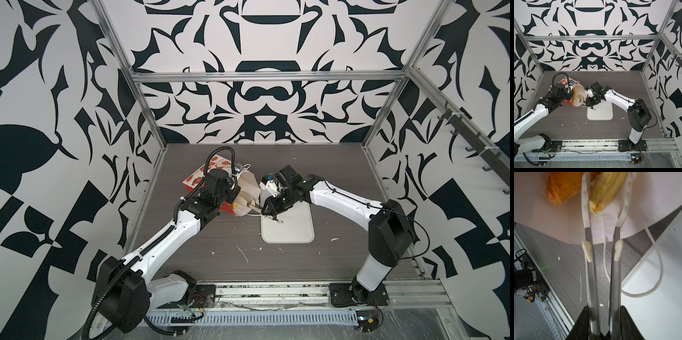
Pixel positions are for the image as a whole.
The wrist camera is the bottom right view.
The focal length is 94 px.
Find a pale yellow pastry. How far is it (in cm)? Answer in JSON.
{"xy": [606, 191], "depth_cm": 15.3}
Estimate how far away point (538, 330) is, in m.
0.389
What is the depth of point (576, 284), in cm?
27.4
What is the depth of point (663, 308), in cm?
16.9
